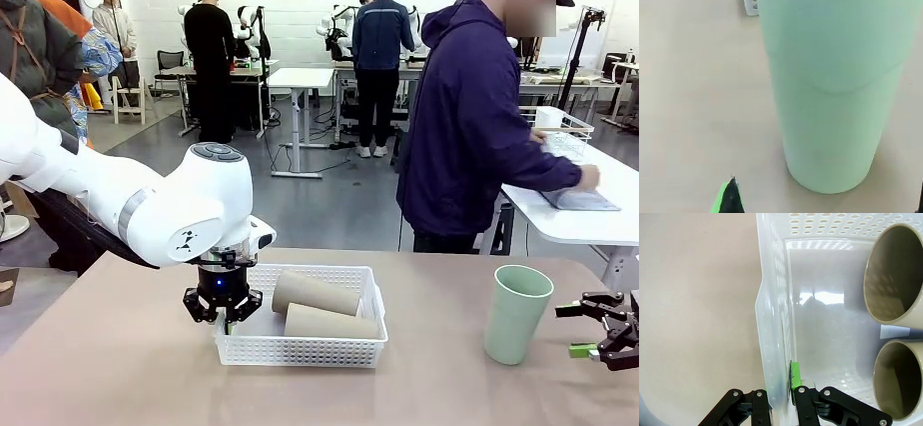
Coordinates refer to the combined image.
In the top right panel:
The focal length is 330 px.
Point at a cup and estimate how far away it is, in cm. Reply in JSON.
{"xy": [840, 57], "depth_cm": 14.1}
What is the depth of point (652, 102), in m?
0.294
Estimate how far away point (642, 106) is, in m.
0.290
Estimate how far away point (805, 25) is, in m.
0.133
